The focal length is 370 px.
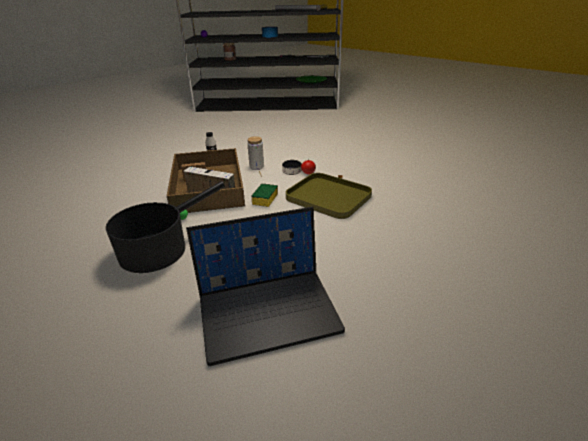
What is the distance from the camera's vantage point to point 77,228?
1.229 m

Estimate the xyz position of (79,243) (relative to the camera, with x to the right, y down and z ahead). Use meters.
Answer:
(-0.670, 0.072, 1.157)

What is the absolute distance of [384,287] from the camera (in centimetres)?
96.5

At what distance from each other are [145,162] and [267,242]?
1018 mm

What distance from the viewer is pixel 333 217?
1.256m

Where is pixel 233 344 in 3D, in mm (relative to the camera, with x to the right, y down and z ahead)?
(-131, 270, 807)

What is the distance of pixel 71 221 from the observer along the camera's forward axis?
1.267 m

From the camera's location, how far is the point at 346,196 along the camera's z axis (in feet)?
4.499

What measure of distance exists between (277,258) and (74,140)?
157.3 cm

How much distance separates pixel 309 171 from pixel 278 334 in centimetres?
82.7

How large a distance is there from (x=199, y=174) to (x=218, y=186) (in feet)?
0.719

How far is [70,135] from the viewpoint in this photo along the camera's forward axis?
6.591 ft

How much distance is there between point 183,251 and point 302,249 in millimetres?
377

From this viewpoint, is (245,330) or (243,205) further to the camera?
(243,205)

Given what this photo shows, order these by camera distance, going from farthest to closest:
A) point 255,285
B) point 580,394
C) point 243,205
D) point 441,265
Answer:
1. point 243,205
2. point 441,265
3. point 255,285
4. point 580,394

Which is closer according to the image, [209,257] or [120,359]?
[120,359]

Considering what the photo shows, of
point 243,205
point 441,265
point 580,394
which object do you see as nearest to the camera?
point 580,394

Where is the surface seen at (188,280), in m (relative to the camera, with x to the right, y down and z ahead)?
(-0.285, 0.162, 1.002)

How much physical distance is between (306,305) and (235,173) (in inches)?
32.24

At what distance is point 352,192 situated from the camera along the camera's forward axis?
4.581 ft

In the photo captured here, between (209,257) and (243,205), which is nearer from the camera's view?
(209,257)

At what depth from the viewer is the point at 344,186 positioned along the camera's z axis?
4.720 ft

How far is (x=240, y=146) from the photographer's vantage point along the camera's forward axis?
71.76 inches
